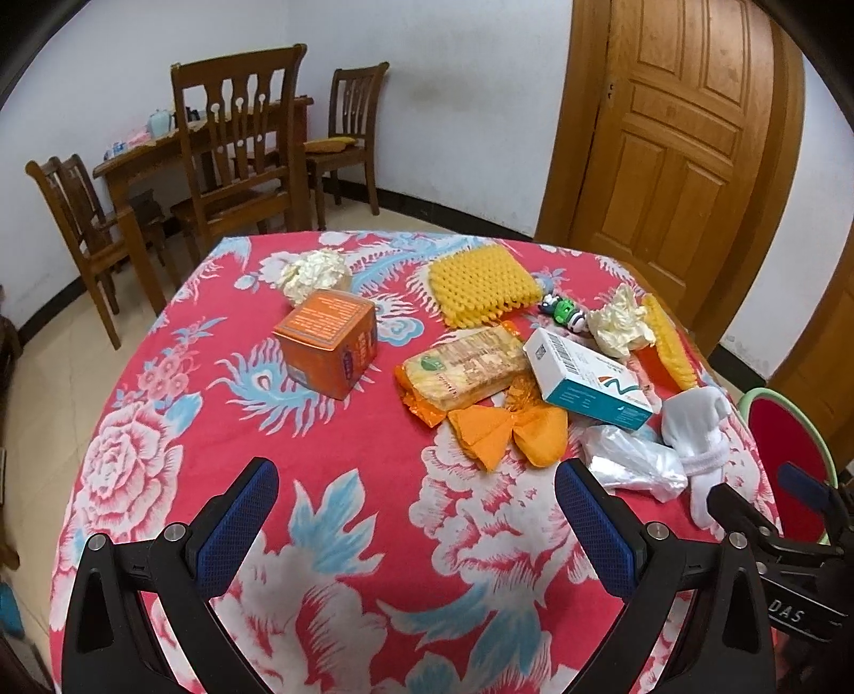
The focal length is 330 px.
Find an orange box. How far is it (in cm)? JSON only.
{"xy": [327, 338], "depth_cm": 17.6}
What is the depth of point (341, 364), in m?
0.18
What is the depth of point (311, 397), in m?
0.20
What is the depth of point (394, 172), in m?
1.63
